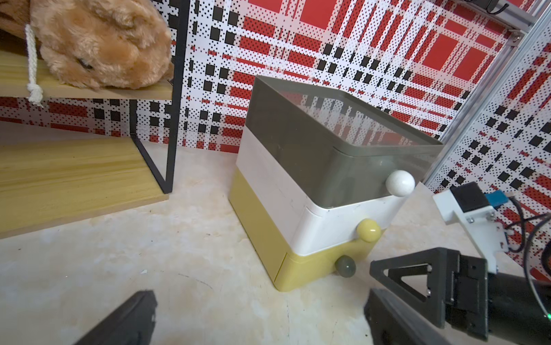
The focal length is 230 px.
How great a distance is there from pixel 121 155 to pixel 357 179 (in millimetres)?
416

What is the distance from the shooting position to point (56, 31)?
0.622 ft

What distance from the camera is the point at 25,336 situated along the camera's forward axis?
19.5cm

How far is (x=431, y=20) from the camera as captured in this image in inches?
22.34

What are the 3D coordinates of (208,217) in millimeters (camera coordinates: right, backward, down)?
(-115, -383, 71)

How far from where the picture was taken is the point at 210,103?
0.538 metres

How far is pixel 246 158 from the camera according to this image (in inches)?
14.35

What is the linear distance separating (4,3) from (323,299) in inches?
18.07

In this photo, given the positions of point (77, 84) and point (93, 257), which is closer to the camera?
point (77, 84)

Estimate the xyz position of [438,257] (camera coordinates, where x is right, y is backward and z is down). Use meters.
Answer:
(0.154, -0.230, 0.076)

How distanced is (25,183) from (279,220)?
36.6cm

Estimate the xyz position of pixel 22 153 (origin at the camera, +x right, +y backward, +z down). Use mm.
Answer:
(-412, -344, -29)

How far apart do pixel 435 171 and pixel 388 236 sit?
479 millimetres

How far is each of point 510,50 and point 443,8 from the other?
10.23 inches

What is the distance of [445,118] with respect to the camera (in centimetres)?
75.8

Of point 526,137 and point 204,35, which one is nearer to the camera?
point 204,35

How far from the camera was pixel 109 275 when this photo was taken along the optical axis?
259 millimetres

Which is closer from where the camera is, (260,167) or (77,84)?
(77,84)

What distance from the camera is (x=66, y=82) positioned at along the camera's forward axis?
219 mm

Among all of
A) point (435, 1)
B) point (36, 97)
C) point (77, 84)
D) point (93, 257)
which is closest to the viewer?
point (36, 97)

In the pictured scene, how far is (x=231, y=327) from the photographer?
0.855 feet

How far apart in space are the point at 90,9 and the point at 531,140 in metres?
0.918

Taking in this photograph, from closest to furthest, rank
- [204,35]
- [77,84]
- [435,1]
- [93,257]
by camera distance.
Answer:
[77,84] < [93,257] < [204,35] < [435,1]
